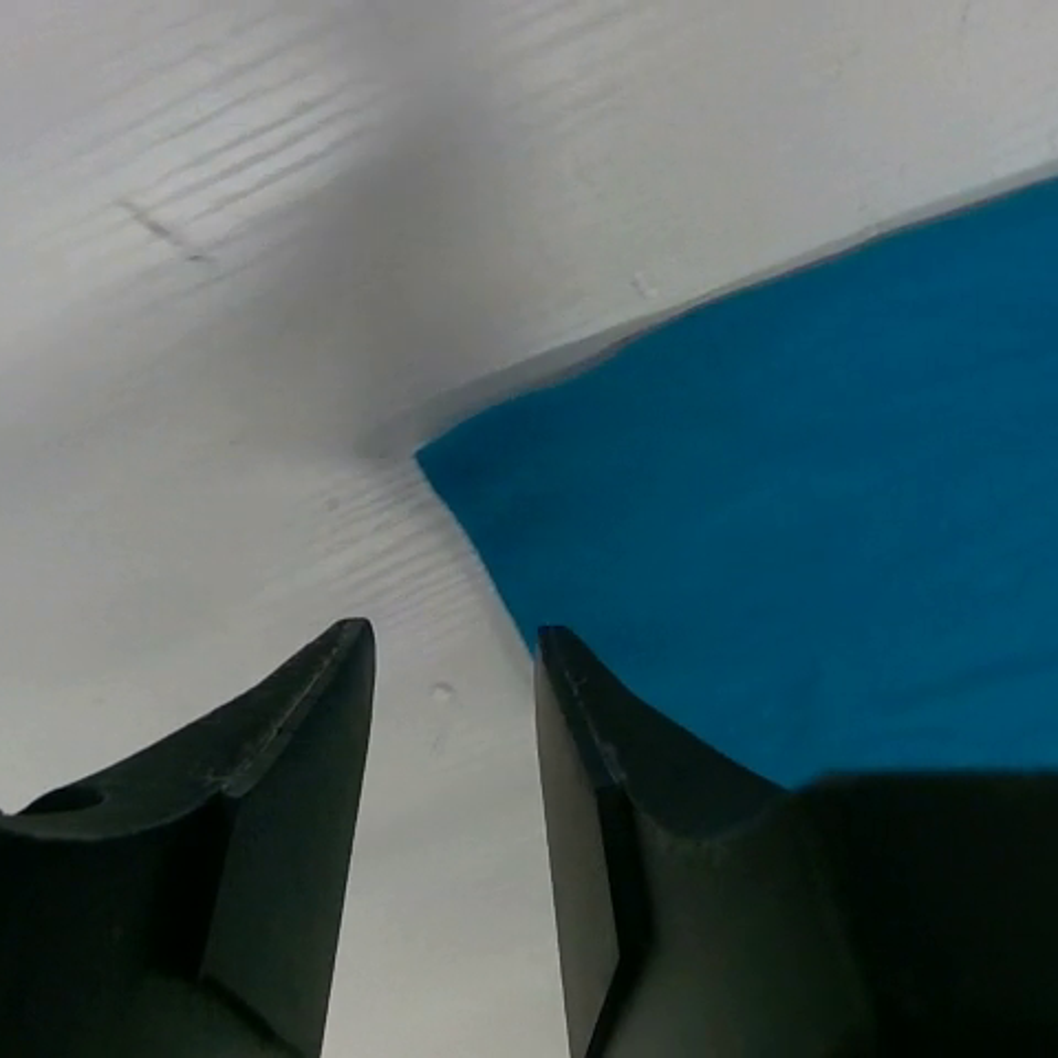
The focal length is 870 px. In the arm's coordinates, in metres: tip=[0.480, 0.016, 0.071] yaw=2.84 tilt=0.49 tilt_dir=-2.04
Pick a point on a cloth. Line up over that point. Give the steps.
Cloth: at (869, 516)
Where the gripper would land: (443, 540)
Error right in the picture ~ 0.097 m
Error up in the picture ~ 0.003 m
Picture right, in the arm's axes = (cos(yaw), sin(yaw)) = (cos(2.84), sin(2.84)) = (-0.955, 0.297)
Picture up, in the arm's axes = (-sin(yaw), cos(yaw)) = (-0.297, -0.955)
Move = error right * picture right + error up * picture up = 0.097 * (-0.955, 0.297) + 0.003 * (-0.297, -0.955) = (-0.094, 0.026) m
Goal = tip + move = (0.480, 0.016) + (-0.094, 0.026) = (0.386, 0.042) m
Distance to move = sqrt((-0.094)**2 + 0.026**2) = 0.098 m
Already lined up (within 0.02 m)? 0.098 >= 0.02, so no
